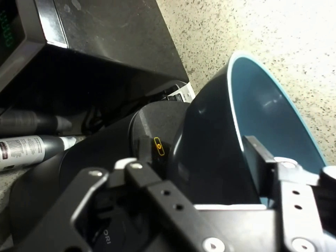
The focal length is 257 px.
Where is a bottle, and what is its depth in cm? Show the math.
Position in the image: (9, 153)
Opposite edges: (14, 137), (20, 166)
Apparent span = √((20 − 14)² + (166 − 137)²) = 30 px
True span ≈ 4.9 cm
Depth = focal length × true span ÷ apparent span = 257 × 4.9 ÷ 30 = 42.0 cm
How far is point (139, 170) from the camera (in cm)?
12.1
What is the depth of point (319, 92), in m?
0.41
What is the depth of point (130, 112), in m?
0.57
